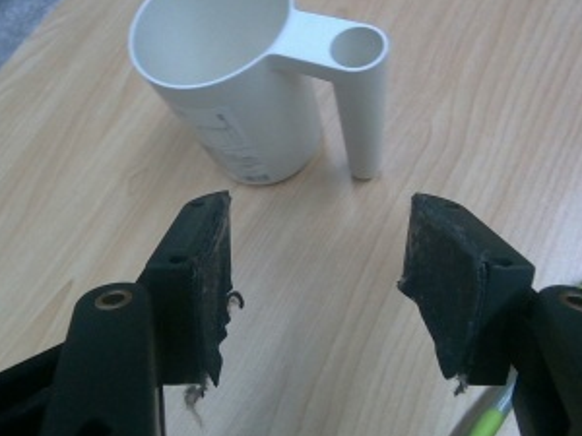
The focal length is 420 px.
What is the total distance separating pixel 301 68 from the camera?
16.1 cm

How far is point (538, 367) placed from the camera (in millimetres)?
70

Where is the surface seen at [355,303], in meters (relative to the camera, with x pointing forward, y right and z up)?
(0.215, 0.033, -0.043)

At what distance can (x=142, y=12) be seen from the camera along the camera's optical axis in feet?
0.62

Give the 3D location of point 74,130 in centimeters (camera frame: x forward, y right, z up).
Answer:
(29.9, -15.7, 6.4)

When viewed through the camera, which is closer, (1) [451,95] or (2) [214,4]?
(2) [214,4]

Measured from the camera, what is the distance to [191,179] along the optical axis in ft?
0.86

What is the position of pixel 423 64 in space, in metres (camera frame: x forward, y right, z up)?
(0.260, 0.082, 0.095)

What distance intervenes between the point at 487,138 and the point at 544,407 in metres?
0.20

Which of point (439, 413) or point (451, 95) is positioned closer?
point (439, 413)

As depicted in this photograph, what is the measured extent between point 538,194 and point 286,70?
14.5 cm

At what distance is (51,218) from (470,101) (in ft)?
0.90

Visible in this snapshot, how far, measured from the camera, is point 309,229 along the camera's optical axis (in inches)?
9.24

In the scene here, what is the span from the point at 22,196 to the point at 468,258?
30.3 centimetres

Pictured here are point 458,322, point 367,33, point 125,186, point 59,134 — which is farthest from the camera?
point 59,134

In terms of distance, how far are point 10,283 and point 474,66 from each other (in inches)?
12.47

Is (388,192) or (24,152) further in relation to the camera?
(24,152)

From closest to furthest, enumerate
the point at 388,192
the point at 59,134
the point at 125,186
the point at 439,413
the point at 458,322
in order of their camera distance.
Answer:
the point at 458,322, the point at 439,413, the point at 388,192, the point at 125,186, the point at 59,134

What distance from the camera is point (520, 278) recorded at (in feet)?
0.24

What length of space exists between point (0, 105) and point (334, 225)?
288mm

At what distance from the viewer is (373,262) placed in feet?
0.72

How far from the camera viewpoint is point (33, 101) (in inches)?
12.58

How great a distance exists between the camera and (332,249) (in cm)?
22.8
